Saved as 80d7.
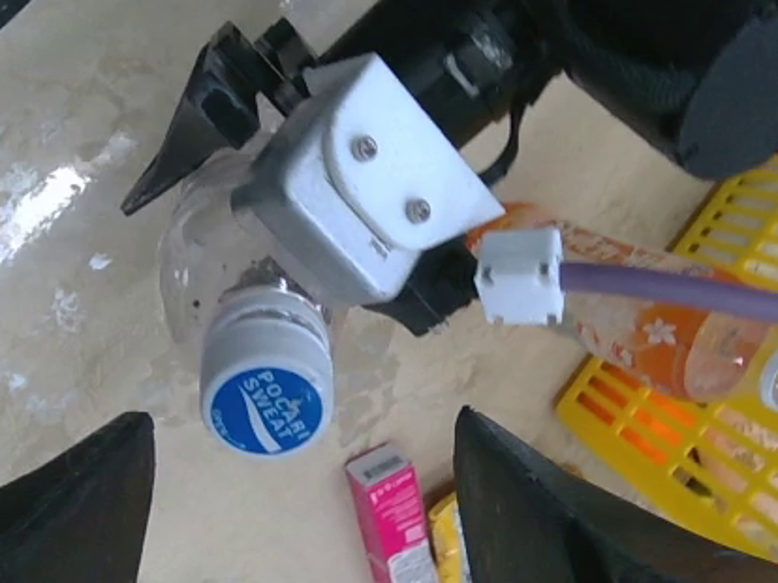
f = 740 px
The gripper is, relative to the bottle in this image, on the right.
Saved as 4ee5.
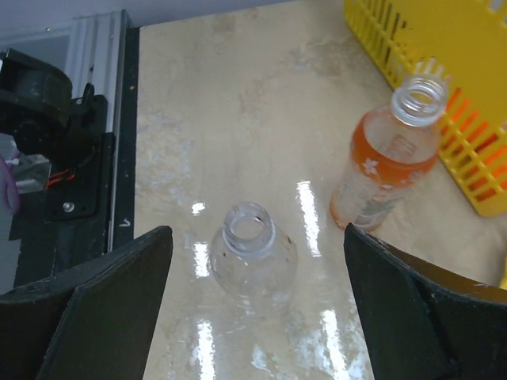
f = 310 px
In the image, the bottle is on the right.
